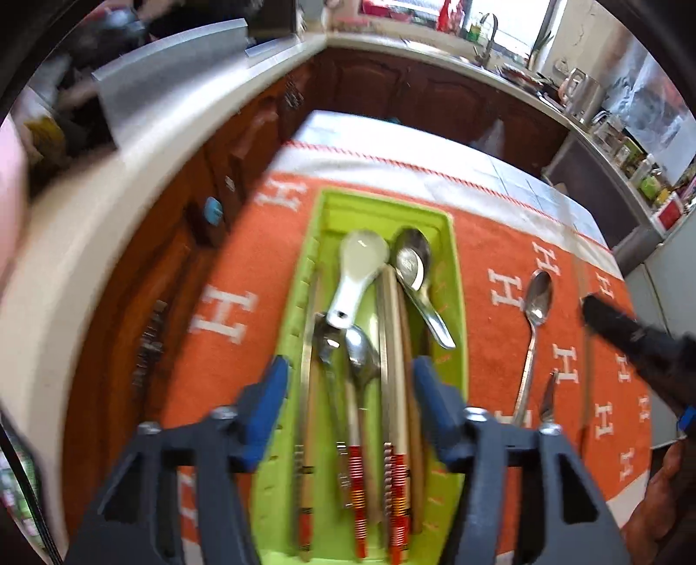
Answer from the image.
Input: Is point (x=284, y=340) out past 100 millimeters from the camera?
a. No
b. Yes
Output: b. Yes
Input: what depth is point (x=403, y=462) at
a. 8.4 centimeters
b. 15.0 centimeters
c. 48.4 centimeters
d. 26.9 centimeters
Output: b. 15.0 centimeters
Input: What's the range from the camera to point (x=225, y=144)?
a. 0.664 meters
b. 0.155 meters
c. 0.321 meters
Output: c. 0.321 meters
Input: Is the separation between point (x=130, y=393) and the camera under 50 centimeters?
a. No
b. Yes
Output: b. Yes
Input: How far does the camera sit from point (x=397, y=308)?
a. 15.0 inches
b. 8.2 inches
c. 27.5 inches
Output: b. 8.2 inches
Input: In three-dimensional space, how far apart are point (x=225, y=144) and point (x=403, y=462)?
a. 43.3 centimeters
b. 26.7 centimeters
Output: a. 43.3 centimeters
